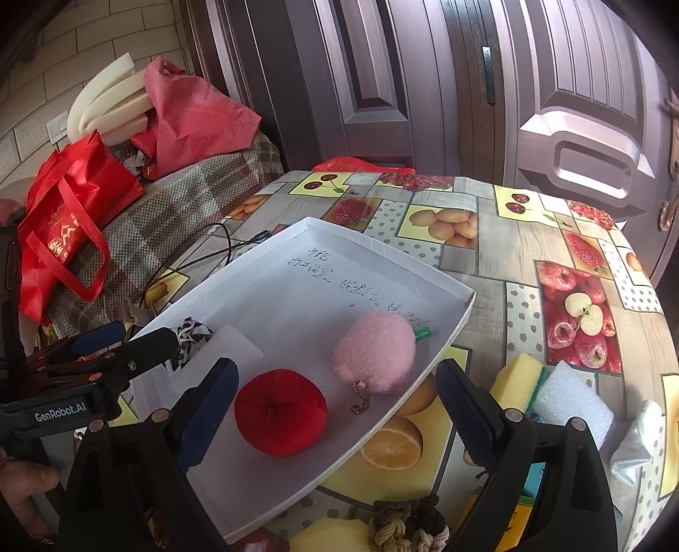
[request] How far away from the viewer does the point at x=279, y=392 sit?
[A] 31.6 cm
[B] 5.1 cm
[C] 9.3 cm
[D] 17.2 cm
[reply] D
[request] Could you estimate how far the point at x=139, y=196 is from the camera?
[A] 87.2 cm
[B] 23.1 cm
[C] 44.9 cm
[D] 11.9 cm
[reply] C
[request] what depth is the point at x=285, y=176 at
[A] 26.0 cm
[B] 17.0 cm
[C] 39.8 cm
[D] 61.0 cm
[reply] D
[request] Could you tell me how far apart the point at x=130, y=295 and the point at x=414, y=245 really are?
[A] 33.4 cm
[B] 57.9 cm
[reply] B
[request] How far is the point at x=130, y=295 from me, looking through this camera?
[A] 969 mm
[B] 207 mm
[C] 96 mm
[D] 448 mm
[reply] D
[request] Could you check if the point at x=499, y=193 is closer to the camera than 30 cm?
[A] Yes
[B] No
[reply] B
